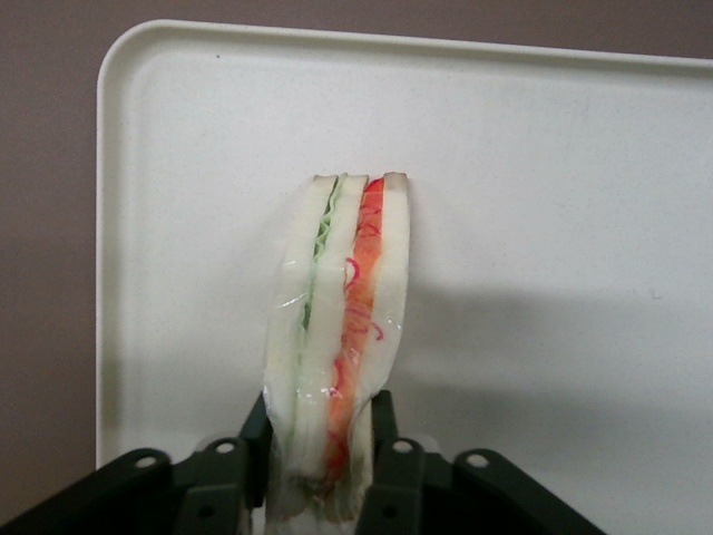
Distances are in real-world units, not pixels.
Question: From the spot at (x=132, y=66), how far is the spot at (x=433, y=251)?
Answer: around 17.5 cm

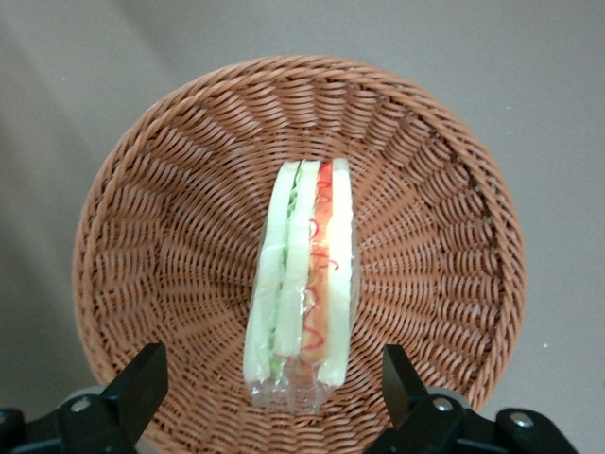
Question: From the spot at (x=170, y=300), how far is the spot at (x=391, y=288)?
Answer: around 16.8 cm

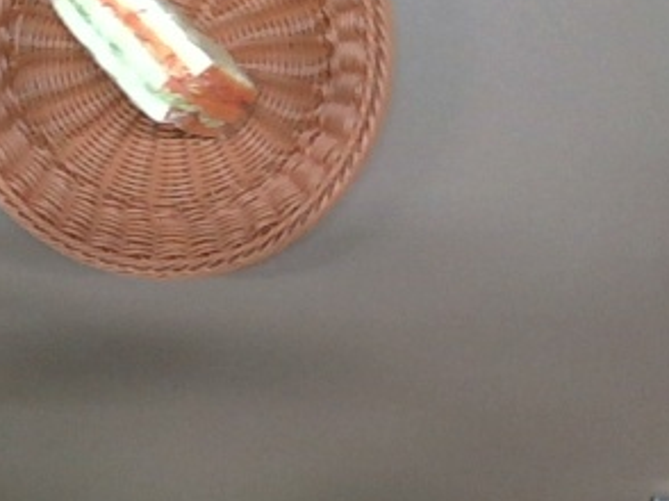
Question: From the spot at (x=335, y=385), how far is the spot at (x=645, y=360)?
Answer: around 24.5 cm

